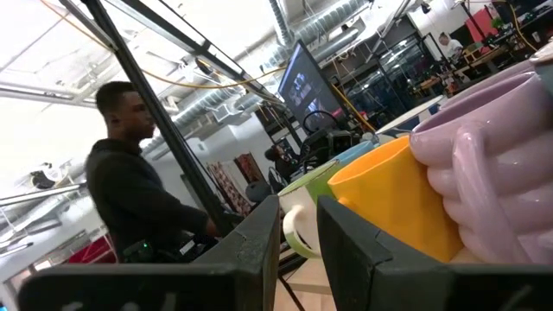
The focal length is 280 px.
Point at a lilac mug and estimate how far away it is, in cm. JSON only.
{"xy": [482, 143], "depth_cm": 15.0}
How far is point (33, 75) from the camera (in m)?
3.002
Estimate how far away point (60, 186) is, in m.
4.740
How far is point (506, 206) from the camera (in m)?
0.154
